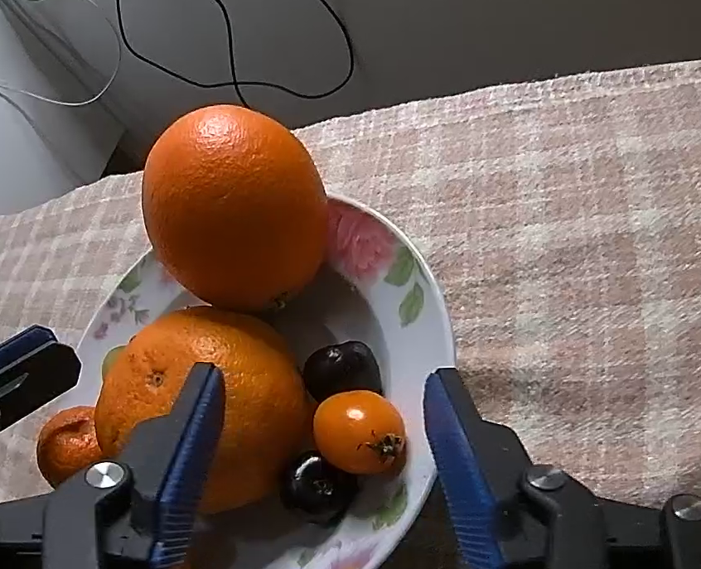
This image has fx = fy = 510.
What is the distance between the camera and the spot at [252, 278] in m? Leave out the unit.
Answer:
0.163
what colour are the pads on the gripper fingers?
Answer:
dark blue
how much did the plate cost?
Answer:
i can't tell what the plate cost from a photo.
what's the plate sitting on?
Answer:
a checked cloth
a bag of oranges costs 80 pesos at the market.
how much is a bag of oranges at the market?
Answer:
80 pesos
